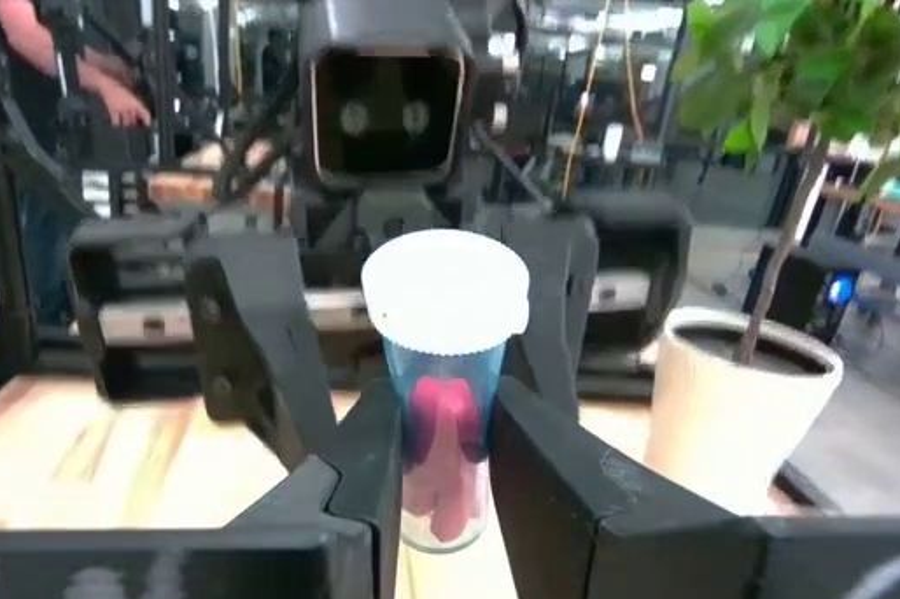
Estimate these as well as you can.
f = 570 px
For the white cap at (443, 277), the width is 0.024 m.
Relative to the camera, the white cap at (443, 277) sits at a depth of 0.087 m.
